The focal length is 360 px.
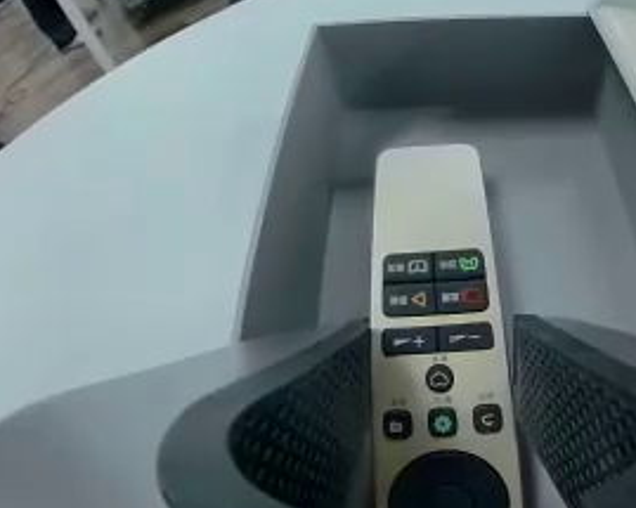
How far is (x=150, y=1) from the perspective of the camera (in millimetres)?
1540

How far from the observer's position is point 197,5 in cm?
164.2

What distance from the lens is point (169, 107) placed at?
225mm

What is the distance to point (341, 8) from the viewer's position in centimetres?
22.9

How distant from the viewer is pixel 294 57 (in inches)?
8.51

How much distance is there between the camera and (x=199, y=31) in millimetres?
248
